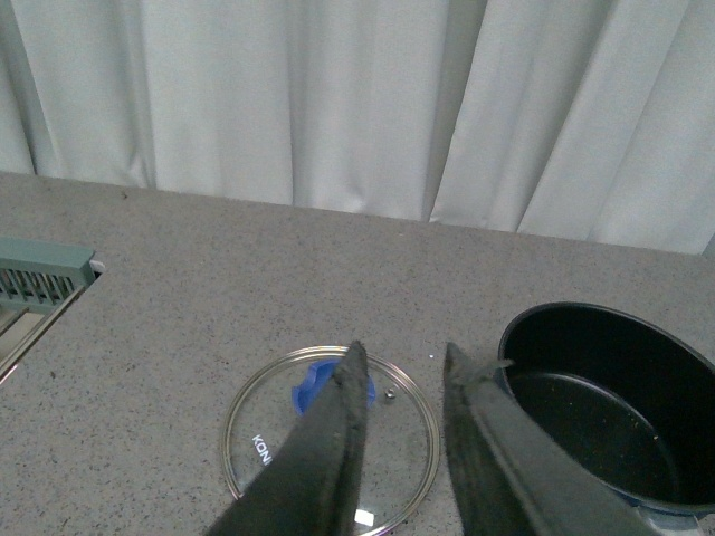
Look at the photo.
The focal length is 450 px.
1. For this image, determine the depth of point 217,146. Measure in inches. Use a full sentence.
The range from the camera to point 217,146 is 23.9 inches.
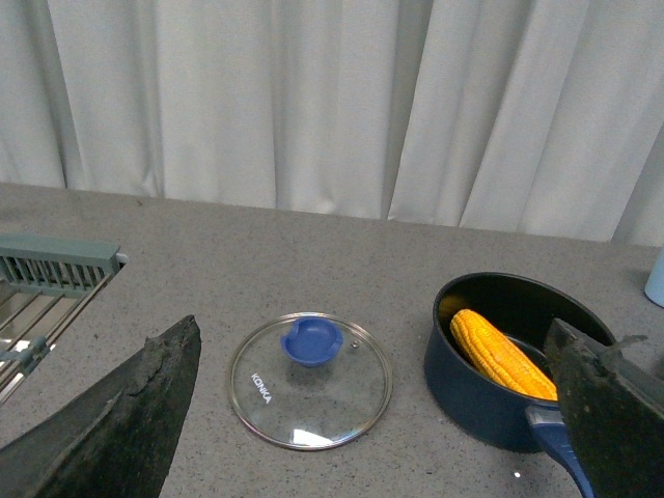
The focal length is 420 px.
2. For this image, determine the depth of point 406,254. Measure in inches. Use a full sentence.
The range from the camera to point 406,254 is 25.2 inches.
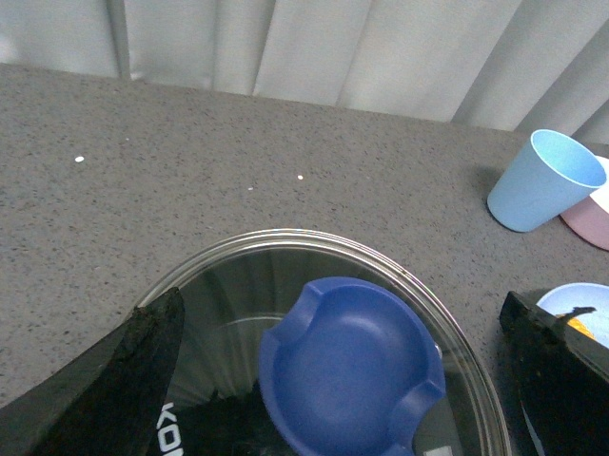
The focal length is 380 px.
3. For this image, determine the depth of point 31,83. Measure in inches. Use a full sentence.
The range from the camera to point 31,83 is 13.4 inches.
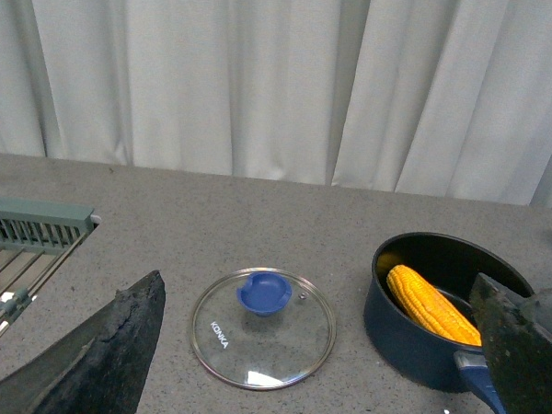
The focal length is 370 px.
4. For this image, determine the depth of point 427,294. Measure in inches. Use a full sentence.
The range from the camera to point 427,294 is 15.6 inches.
